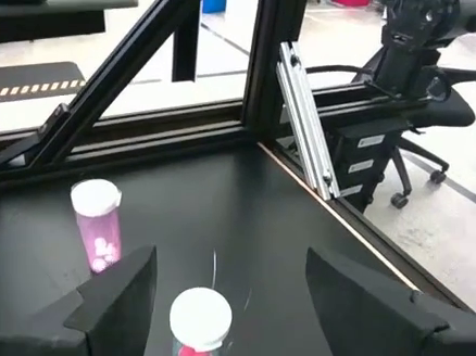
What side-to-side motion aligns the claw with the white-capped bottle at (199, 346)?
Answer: left: 1.1 cm
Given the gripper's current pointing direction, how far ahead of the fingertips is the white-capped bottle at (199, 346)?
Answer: 1.6 cm
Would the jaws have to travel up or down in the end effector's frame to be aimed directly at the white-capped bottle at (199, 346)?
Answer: down
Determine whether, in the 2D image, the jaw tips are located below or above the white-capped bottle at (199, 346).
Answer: above
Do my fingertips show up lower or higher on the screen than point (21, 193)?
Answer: lower
